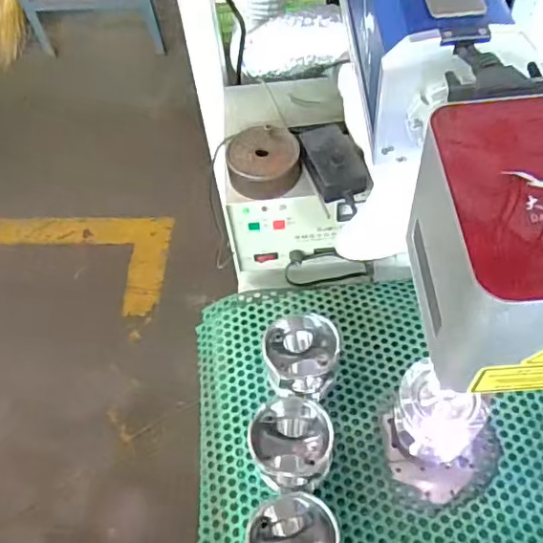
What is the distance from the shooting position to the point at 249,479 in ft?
1.84

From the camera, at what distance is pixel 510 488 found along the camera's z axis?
542 millimetres

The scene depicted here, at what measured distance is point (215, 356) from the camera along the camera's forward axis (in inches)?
25.36

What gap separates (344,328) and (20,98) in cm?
189.6

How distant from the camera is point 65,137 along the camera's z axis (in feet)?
6.88

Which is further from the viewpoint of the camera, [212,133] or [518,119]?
[212,133]

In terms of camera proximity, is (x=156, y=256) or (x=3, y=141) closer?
(x=156, y=256)

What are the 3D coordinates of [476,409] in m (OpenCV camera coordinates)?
(0.185, 0.124, 0.496)

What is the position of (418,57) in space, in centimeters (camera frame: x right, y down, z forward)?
(9.3, -13.5, 34.7)

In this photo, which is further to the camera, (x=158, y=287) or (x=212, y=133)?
(x=158, y=287)

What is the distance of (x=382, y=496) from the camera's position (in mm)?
547

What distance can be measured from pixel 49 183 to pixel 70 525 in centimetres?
129.9

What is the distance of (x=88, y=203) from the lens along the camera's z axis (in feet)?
6.90

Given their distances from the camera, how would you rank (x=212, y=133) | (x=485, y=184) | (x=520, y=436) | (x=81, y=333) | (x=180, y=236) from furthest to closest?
1. (x=180, y=236)
2. (x=81, y=333)
3. (x=212, y=133)
4. (x=520, y=436)
5. (x=485, y=184)

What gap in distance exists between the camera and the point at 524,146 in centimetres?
26.1

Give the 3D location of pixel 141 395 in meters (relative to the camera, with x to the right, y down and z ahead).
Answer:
(-0.338, 0.323, 1.437)

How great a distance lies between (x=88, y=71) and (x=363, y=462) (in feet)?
6.41

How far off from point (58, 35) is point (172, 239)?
3.278 feet

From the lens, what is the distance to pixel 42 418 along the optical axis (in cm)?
140.3

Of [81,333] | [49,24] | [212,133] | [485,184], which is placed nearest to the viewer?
[485,184]

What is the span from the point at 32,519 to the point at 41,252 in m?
0.69

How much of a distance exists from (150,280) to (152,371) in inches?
10.79

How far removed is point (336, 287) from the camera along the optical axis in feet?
2.25
